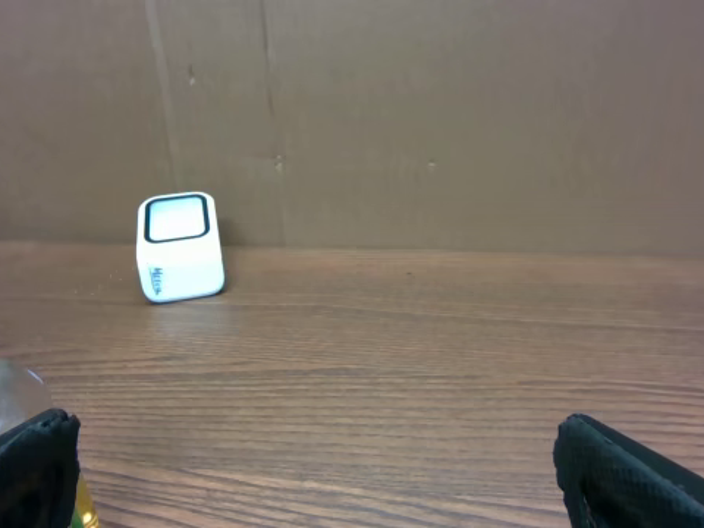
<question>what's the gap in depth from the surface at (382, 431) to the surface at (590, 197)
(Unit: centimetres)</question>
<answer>23.8 centimeters.</answer>
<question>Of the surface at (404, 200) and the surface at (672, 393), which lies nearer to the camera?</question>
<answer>The surface at (672, 393).</answer>
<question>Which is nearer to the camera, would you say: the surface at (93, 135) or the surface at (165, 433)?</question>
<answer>The surface at (165, 433).</answer>
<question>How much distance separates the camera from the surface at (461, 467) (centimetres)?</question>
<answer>31.5 centimeters.</answer>
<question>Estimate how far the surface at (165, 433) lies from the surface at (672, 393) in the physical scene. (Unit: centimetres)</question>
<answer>38.6 centimeters.</answer>
